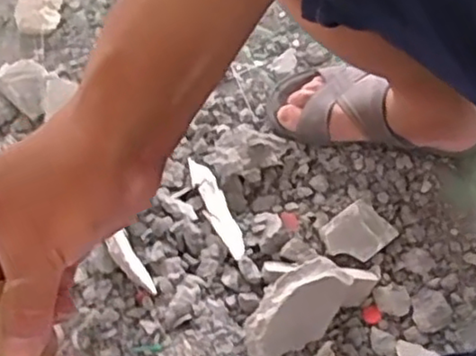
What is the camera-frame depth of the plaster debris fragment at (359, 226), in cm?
75.2
